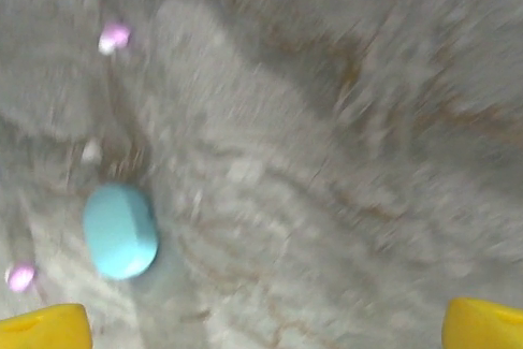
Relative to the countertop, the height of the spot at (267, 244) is 0.000 metres.
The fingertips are 0.132 metres off the countertop.
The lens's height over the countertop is 0.221 metres.
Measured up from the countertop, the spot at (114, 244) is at 0.026 metres.
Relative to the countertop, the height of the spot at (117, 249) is 0.026 metres.
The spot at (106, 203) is 0.026 metres above the countertop.
